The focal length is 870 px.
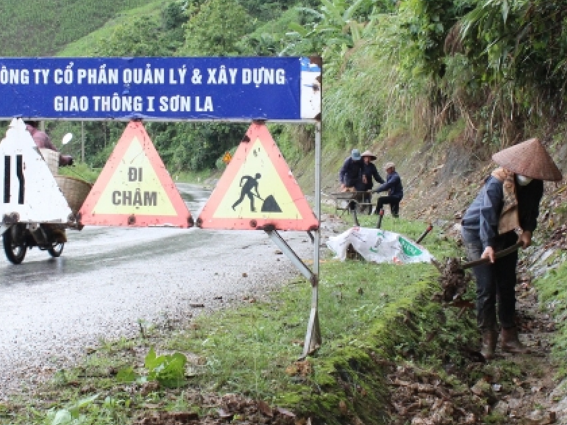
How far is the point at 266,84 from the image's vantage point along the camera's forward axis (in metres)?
5.64

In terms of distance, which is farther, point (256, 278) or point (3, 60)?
point (256, 278)

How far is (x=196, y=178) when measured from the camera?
51853 millimetres

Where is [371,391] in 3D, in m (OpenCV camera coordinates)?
(0.56, 1.14, 5.56)

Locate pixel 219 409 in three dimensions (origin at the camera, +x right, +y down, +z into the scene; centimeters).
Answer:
(-33, 100, 440)

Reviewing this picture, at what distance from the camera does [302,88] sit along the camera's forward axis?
18.4 feet

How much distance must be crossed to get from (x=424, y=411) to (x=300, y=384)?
44.9 inches

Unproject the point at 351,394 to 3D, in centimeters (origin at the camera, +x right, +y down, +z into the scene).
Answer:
(41, 110, 528)

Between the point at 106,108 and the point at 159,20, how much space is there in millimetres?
73912

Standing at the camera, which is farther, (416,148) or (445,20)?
(416,148)

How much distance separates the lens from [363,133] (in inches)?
1000

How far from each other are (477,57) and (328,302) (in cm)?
806

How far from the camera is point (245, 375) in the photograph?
16.7 feet

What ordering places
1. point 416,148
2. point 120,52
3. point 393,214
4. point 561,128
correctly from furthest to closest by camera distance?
point 120,52 > point 416,148 > point 393,214 > point 561,128

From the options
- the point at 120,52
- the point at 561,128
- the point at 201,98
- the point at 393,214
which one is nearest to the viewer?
the point at 201,98

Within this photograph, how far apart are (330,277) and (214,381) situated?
4.13 metres

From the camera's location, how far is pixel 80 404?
4.21 m

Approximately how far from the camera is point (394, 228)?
14.7 m

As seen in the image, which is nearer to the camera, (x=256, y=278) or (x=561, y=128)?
(x=256, y=278)

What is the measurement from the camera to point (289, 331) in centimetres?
641

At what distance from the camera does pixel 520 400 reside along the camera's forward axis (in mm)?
6529

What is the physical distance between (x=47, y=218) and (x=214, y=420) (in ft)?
8.20

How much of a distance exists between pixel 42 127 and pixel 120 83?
4.56 metres
